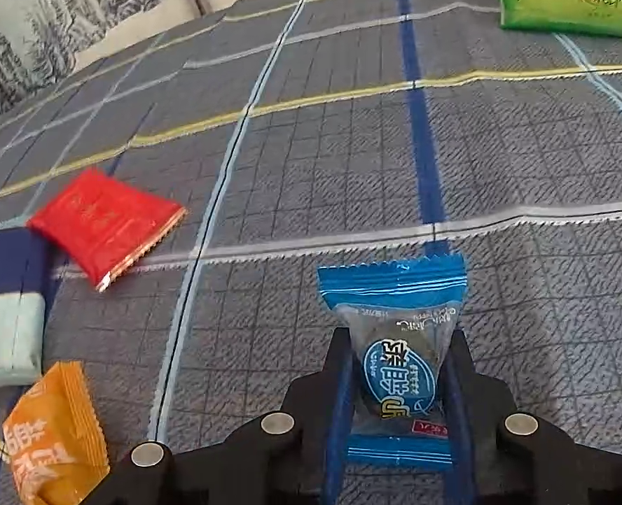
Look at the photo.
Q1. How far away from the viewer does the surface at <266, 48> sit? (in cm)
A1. 32.7 cm.

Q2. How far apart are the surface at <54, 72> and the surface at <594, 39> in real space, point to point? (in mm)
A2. 863 mm.

